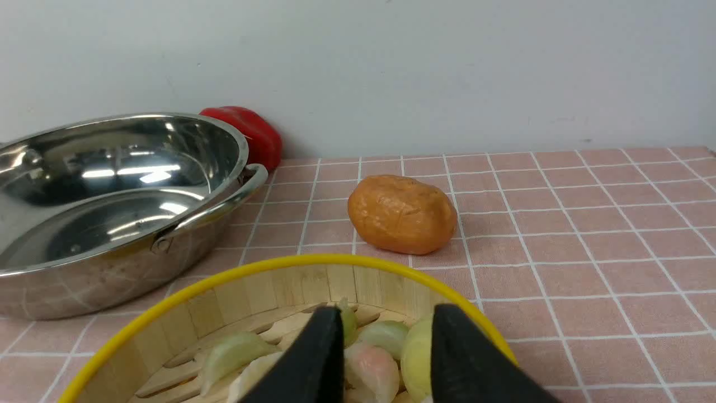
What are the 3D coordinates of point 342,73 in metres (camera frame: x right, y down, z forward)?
(-0.026, -0.138, 0.507)

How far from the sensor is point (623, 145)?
532 millimetres

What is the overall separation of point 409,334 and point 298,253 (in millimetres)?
157

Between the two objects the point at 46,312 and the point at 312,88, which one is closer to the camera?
the point at 46,312

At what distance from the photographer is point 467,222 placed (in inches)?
16.74

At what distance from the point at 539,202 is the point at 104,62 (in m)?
0.445

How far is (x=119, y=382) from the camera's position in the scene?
0.853 ft

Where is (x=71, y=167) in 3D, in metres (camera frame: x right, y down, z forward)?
(-0.278, -0.040, 0.477)

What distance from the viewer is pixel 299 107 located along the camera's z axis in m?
0.531

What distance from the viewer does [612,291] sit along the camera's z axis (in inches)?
13.45

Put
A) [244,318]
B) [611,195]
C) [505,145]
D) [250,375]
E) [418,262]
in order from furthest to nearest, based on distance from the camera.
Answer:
1. [505,145]
2. [611,195]
3. [418,262]
4. [244,318]
5. [250,375]

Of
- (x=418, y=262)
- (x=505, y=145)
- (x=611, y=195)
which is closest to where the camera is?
(x=418, y=262)

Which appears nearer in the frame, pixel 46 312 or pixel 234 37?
pixel 46 312

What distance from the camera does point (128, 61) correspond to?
0.514 m

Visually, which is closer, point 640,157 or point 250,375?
point 250,375

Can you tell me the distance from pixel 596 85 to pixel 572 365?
31.4 centimetres

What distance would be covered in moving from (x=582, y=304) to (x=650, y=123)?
277 mm

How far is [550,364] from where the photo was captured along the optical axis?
294 millimetres

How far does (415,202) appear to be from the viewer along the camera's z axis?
1.178 ft

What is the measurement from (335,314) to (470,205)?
35.3 cm

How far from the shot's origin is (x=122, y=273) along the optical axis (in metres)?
0.324

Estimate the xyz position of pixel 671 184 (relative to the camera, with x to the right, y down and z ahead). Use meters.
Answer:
(0.267, -0.023, 0.449)

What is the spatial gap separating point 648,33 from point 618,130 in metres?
0.097
